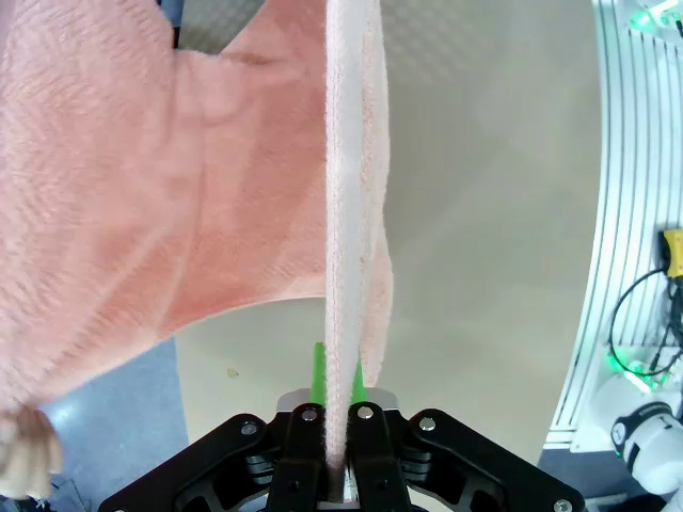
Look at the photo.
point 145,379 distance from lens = 166 cm
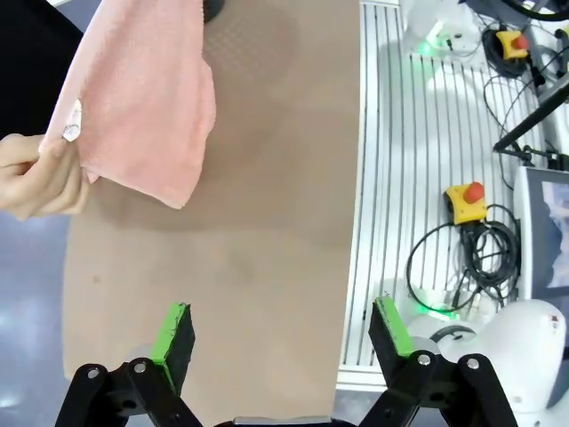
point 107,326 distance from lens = 56 cm
